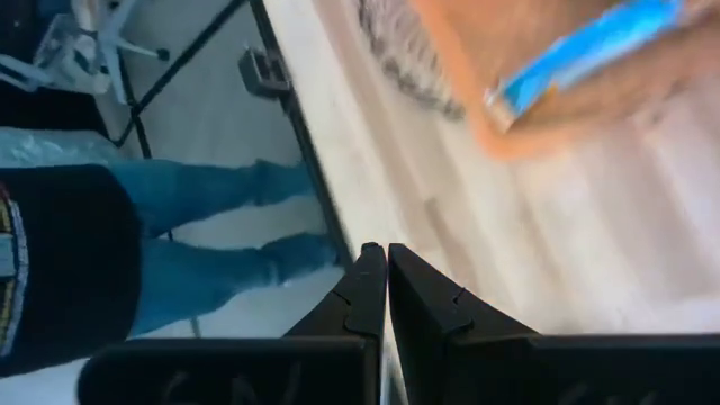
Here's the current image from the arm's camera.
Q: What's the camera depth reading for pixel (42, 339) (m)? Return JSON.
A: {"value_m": 0.556}
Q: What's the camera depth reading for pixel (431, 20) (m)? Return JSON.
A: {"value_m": 0.301}
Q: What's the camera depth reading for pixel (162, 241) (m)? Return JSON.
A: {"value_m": 0.764}
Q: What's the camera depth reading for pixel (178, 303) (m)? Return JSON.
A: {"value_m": 0.773}
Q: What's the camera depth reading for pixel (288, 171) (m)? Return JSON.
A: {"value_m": 1.183}
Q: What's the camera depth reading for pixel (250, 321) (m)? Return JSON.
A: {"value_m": 1.671}
